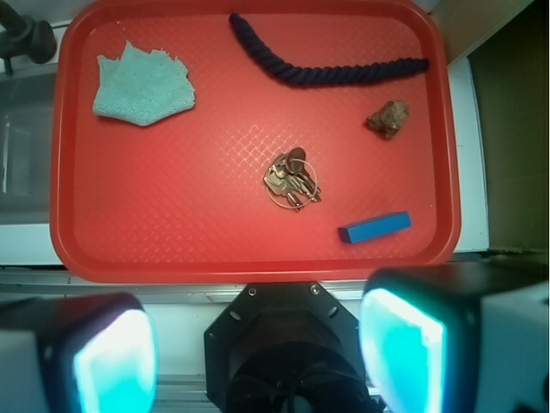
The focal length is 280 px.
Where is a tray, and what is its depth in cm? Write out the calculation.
Pixel: (172, 233)
Edge pixels: (53, 141), (454, 141)
Apparent span = 454 − 53 = 401 px
True span ≈ 41.5 cm
Depth = focal length × true span ÷ apparent span = 280 × 41.5 ÷ 401 = 29.0 cm
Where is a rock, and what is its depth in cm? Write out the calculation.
Pixel: (389, 119)
Edge pixels: (380, 108), (400, 128)
Apparent span = √((400 − 380)² + (128 − 108)²) = 28 px
True span ≈ 2.8 cm
Depth = focal length × true span ÷ apparent span = 280 × 2.8 ÷ 28 = 28.0 cm
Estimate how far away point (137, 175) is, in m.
0.288
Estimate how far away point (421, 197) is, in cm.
29.3
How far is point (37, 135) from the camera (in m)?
0.290
